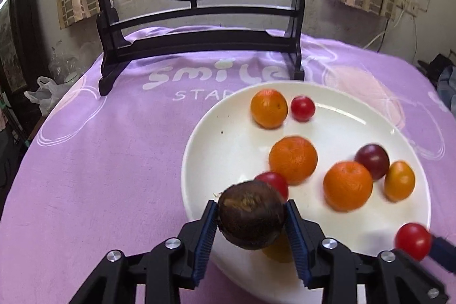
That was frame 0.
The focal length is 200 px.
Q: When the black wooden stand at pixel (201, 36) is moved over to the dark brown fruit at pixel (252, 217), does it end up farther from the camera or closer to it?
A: closer
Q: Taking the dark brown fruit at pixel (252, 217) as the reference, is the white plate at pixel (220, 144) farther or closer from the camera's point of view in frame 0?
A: farther
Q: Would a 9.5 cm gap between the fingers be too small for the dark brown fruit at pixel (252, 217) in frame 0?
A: no
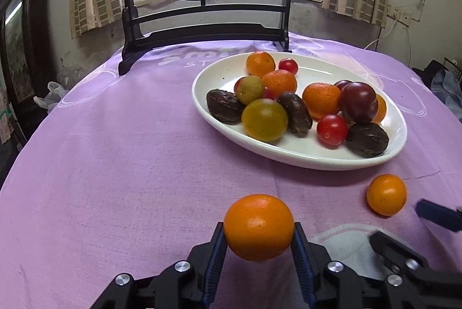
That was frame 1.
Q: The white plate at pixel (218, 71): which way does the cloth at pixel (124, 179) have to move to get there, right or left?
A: right
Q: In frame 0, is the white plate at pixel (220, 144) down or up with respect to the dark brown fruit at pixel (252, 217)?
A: up
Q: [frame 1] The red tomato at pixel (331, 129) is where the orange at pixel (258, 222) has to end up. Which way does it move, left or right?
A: right
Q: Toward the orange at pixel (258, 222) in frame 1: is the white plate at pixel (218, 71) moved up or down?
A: down
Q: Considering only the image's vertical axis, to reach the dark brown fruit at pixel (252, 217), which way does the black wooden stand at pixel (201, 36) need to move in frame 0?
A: down
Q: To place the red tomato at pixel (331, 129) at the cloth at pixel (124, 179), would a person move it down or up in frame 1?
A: down
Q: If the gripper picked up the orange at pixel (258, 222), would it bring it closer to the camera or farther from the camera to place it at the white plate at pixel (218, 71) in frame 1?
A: farther
